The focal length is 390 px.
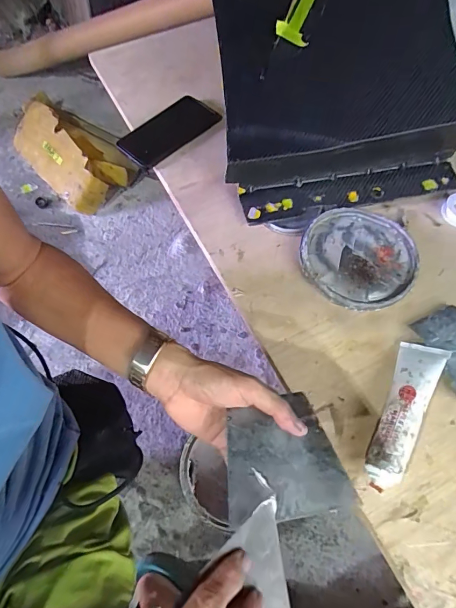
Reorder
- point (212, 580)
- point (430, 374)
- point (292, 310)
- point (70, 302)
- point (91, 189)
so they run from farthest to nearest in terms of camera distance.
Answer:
1. point (91, 189)
2. point (292, 310)
3. point (430, 374)
4. point (70, 302)
5. point (212, 580)

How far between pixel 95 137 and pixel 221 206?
2.558 feet

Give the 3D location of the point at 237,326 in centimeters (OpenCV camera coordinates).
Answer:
(2.0, 5.0, 92.3)

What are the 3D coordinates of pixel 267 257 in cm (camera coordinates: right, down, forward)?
(5.3, -6.4, 54.4)

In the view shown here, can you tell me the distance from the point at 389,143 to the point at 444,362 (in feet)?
0.975

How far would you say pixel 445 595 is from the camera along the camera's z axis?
387 millimetres

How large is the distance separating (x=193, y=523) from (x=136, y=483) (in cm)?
13.0

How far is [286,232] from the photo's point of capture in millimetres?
560

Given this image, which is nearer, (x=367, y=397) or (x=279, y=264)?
(x=367, y=397)

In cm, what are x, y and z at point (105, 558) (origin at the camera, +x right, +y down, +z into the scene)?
(-12.3, 25.4, 39.0)

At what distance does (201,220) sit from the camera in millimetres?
562

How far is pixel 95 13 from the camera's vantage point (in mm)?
1114

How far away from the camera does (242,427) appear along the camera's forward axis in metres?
0.349

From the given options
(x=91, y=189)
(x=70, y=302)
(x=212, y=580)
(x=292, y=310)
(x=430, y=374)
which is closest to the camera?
(x=212, y=580)

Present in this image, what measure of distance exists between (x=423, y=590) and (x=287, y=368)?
0.240 meters

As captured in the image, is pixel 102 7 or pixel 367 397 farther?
pixel 102 7

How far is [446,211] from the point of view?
583 mm

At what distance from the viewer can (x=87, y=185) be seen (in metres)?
1.012

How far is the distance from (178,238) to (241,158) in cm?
52.9

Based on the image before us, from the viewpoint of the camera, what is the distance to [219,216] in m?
0.565

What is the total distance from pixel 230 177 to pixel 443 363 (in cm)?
35.0

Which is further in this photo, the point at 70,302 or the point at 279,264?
the point at 279,264

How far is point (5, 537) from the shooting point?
1.179 feet
